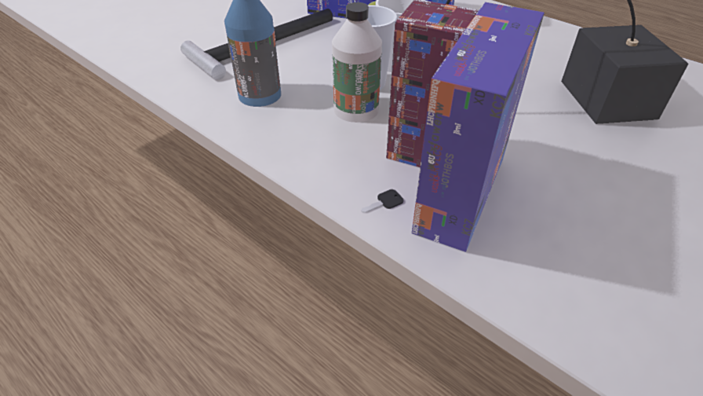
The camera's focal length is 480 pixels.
The camera sees the key at x=386, y=200 at a depth of 596 millimetres.
The camera sees the spot at x=111, y=176 at a depth of 1608 millimetres.
The camera sees the hammer at x=223, y=53 at a depth of 833 millimetres.
